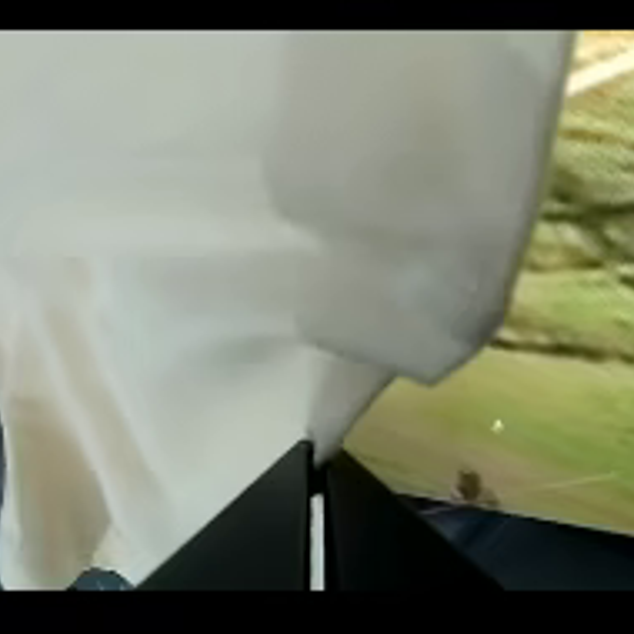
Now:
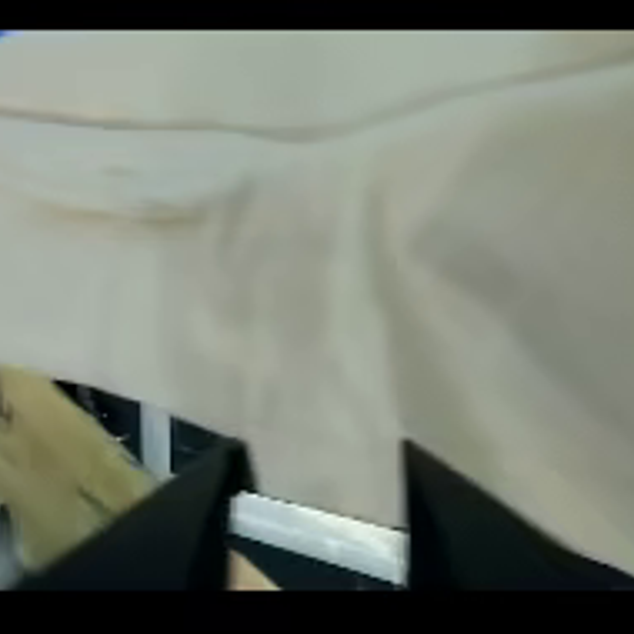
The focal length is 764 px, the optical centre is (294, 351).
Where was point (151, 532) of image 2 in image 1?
on the gripper
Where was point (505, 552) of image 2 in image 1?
on the gripper
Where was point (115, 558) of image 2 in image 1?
on the gripper
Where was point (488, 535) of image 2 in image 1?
on the gripper
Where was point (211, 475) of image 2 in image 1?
on the gripper
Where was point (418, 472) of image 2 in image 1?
on the gripper
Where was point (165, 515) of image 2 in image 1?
on the gripper
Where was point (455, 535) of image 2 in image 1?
on the gripper
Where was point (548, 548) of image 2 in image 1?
on the gripper
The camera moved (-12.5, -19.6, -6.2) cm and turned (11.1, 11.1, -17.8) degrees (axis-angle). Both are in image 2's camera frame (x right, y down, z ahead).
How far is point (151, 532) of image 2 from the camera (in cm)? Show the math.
Same point in image 1: it moves with the camera, so can't triangulate
Estimated depth ≈ 11.9 cm
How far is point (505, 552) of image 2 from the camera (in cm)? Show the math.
Same point in image 1: it moves with the camera, so can't triangulate
Estimated depth ≈ 11.3 cm
